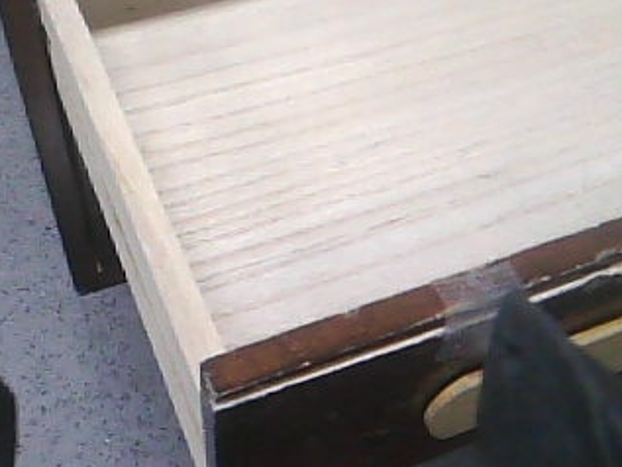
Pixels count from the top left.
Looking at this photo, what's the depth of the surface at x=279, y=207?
The depth of the surface at x=279, y=207 is 0.321 m.
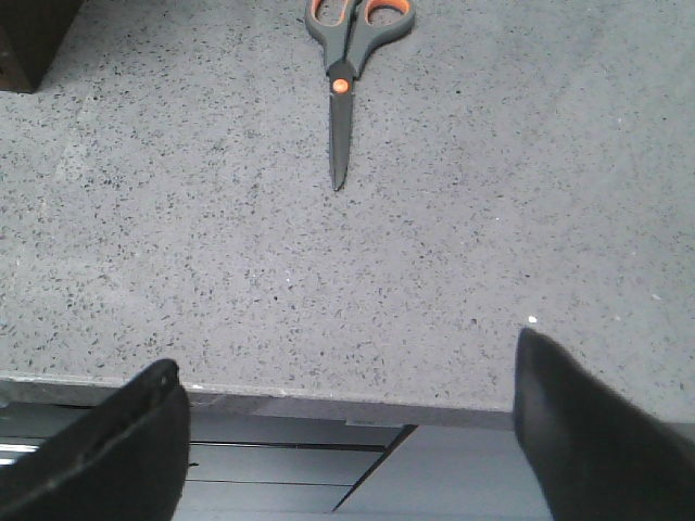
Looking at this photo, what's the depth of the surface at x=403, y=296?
The depth of the surface at x=403, y=296 is 0.281 m.
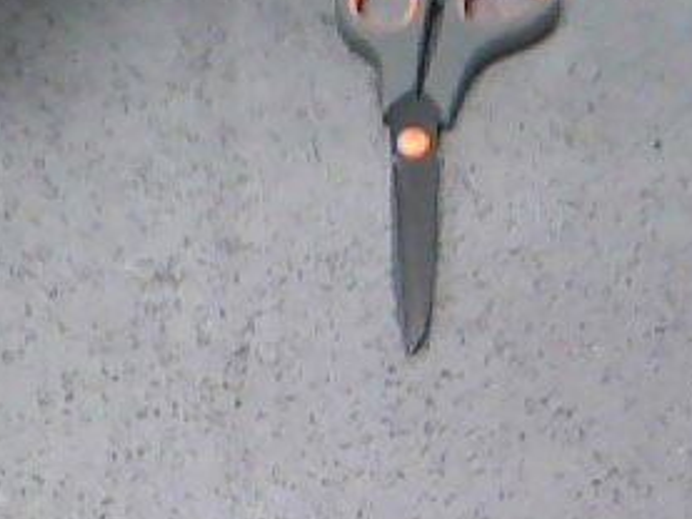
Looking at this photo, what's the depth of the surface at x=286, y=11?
The depth of the surface at x=286, y=11 is 0.446 m.
